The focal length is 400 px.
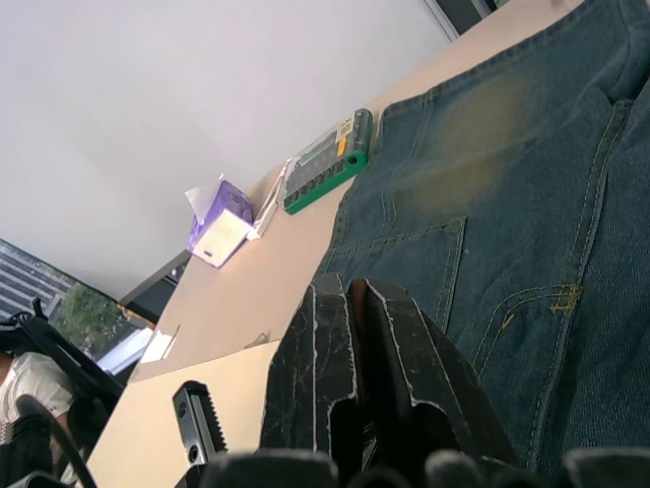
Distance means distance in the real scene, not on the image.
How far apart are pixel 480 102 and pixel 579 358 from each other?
0.266m

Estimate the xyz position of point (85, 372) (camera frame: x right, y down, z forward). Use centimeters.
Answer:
(-69.9, 36.0, 114.7)

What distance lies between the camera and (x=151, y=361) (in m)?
0.650

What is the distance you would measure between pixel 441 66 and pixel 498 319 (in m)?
0.367

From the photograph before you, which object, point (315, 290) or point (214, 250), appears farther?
point (214, 250)

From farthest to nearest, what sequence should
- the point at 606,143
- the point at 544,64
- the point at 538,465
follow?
the point at 544,64, the point at 606,143, the point at 538,465

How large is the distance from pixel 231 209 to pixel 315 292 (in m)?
0.570

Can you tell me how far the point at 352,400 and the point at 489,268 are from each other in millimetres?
222

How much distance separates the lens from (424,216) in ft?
1.101

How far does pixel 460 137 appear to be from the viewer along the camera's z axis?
0.366m

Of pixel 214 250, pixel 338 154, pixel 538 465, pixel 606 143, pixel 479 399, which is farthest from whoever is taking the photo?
pixel 214 250

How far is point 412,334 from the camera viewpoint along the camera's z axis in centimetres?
6.9

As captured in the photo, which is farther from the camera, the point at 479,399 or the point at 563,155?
the point at 563,155

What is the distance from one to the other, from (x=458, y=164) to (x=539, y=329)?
179 mm

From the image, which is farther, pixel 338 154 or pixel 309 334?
pixel 338 154

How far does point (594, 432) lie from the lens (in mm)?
166

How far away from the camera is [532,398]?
0.190 metres

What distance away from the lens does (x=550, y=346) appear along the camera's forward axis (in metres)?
0.198

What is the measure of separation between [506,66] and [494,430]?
15.64 inches

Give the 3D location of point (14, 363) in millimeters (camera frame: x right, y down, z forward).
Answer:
(-857, 315, 1084)

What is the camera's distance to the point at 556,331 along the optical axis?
0.200m

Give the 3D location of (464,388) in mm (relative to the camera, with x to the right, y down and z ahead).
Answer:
(21, 22, 61)

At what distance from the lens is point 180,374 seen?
0.534 m
